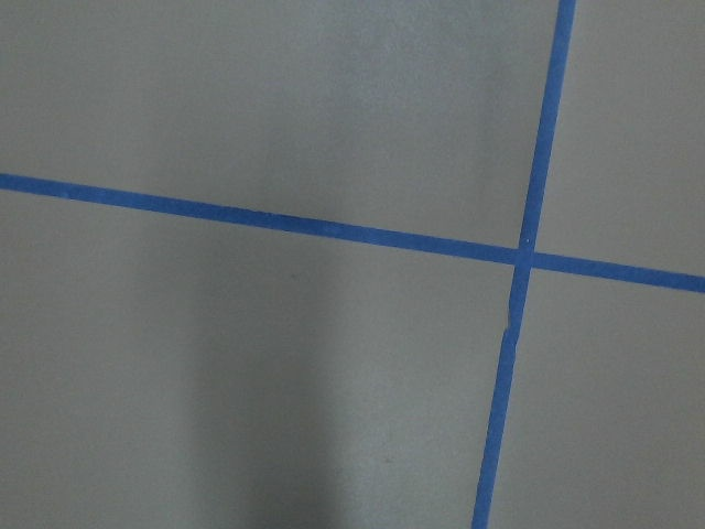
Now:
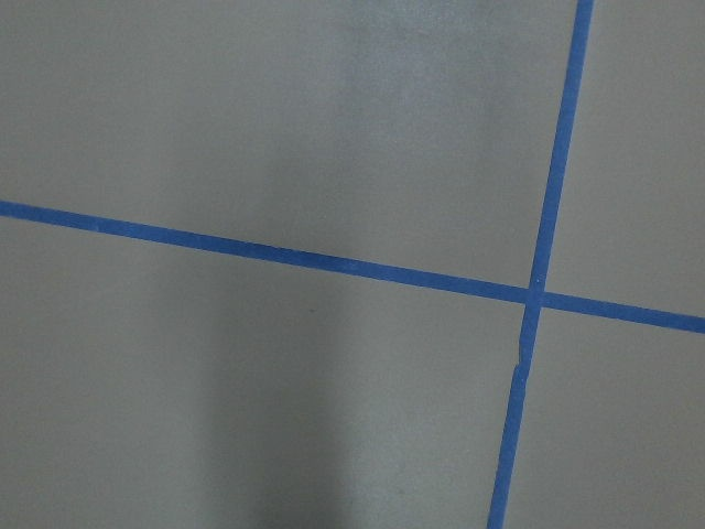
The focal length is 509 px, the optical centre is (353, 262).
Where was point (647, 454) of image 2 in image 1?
[640, 417]
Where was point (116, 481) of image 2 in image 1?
[96, 454]
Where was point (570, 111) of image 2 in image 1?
[561, 61]
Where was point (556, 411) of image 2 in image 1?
[547, 375]
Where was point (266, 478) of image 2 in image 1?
[250, 449]
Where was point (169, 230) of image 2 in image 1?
[141, 195]
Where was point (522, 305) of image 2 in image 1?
[512, 267]
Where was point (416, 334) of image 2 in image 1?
[402, 299]
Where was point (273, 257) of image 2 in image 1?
[251, 221]
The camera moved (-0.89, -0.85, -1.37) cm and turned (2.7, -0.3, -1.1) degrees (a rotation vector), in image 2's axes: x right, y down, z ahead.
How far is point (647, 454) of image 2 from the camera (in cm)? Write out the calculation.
In image 1: (640, 417)
Lens distortion: small
Corrected for the turn = (640, 417) rotated by (-2.7, 0.3, 1.1) degrees = (645, 450)
Disparity in y = 450 − 454 = -4 px, too small to triangulate
Depth by eye ≈ 32.9 cm
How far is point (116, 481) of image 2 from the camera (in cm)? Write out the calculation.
In image 1: (96, 454)
Lens distortion: small
Corrected for the turn = (96, 454) rotated by (-2.7, 0.3, 1.1) degrees = (91, 476)
Disparity in x = 91 − 116 = -25 px
Pixels from centre = 91 − 353 = -262 px
Depth = (focal length × move right − pixels from centre × move ahead) ÷ disparity = (509 × (-0.89) − (-262) × (-1.37)) ÷ (-25) = (-453.01 − 358.94) ÷ (-25) = -811.95 ÷ (-25) = 32.5 cm
